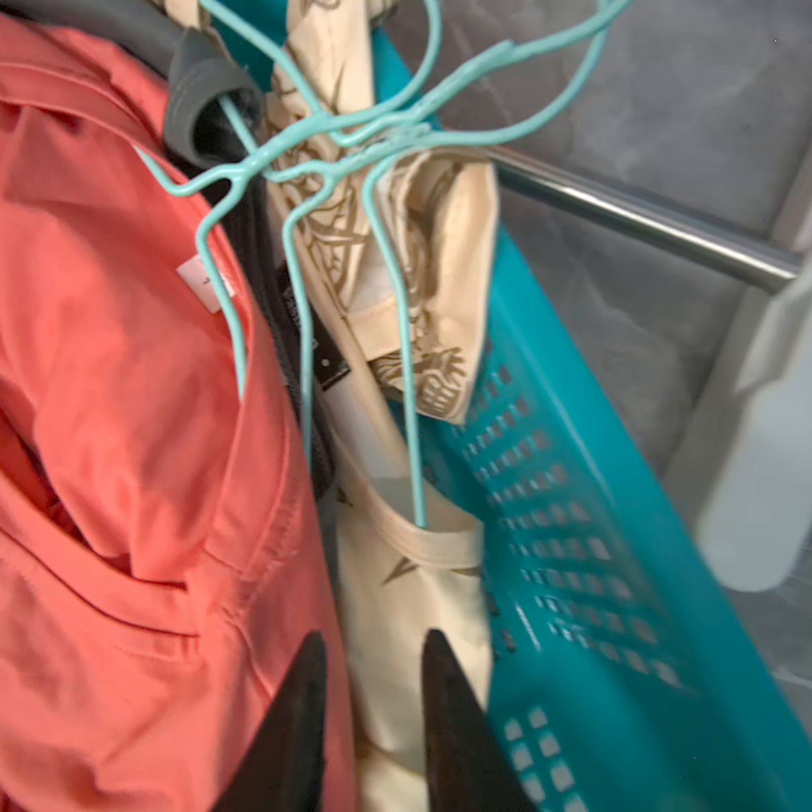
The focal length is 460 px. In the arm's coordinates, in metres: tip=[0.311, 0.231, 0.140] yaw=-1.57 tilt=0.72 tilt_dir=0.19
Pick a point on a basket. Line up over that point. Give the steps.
Basket: at (701, 720)
Where the gripper would land: (412, 595)
Gap right in the image ≈ 0.077 m
Gap up in the image ≈ -0.020 m
Image right, in the arm's axes = (cos(yaw), sin(yaw)) = (cos(-1.57), sin(-1.57)) = (0.001, -1.000)
Image up, in the arm's axes = (-sin(yaw), cos(yaw)) = (1.000, 0.001)
Move = gap right * image right + gap up * image up = 0.077 * (0.001, -1.000) + (-0.020) * (1.000, 0.001) = (-0.020, -0.077) m
Target = tip + move = (0.311, 0.231) + (-0.020, -0.077) = (0.291, 0.154) m
Length of the move = sqrt((-0.020)^2 + (-0.077)^2) = 0.080 m
Lined up to begin with (within 0.02 m)? 0.080 >= 0.02, so no
